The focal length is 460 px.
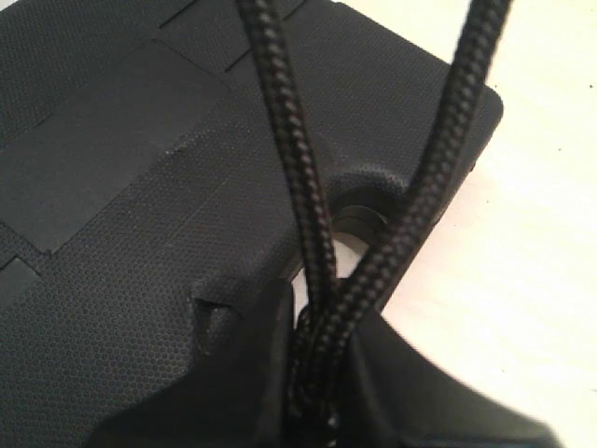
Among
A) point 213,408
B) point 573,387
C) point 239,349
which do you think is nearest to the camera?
point 213,408

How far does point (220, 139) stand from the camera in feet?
0.585

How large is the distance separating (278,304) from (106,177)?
0.319 feet

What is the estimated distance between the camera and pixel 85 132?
17.2 centimetres

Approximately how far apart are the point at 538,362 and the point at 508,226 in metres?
0.076

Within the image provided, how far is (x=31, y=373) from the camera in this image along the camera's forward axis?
13.7cm

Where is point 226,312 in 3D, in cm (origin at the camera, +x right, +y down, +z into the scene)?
(-2.3, 3.6, 15.2)

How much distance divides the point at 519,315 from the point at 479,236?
46 mm

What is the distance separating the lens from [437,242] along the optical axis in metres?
0.260

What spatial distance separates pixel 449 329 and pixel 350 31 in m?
0.156

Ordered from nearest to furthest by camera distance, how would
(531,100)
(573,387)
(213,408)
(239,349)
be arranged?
(213,408), (239,349), (573,387), (531,100)

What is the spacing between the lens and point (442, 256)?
0.840ft

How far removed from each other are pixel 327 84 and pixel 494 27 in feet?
0.408

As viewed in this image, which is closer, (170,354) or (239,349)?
(239,349)

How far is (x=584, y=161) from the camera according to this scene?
29.7cm

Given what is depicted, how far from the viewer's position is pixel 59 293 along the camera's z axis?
0.484ft

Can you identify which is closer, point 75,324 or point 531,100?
point 75,324

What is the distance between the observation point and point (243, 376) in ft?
0.232

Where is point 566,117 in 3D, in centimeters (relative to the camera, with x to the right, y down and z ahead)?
(18.1, -5.9, 31.3)

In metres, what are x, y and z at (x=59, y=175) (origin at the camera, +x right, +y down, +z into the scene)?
(-0.084, -0.010, 0.164)

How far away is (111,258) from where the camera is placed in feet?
0.504

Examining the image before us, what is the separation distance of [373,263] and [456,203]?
0.658 feet
